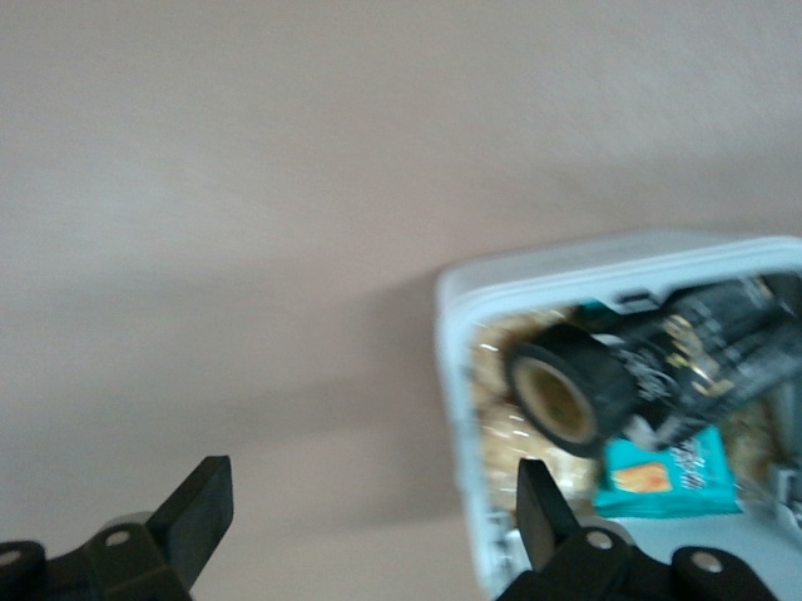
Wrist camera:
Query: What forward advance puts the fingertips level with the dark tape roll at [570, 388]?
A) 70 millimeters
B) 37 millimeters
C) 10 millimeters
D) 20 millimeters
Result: B
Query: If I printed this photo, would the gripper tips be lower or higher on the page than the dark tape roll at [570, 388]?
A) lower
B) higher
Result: A
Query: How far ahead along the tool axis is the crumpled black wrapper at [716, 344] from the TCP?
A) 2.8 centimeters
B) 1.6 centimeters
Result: A
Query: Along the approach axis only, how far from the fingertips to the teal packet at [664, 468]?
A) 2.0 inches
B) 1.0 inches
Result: A
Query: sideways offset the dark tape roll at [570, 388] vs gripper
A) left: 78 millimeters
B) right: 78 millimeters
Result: B
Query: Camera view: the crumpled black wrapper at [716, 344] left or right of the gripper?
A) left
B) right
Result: B
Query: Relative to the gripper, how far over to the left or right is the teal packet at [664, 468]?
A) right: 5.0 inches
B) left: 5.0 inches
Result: A
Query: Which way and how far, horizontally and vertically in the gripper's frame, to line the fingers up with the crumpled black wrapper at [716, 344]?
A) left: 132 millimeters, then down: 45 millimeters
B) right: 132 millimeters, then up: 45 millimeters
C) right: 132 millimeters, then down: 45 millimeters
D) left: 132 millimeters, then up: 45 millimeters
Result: B
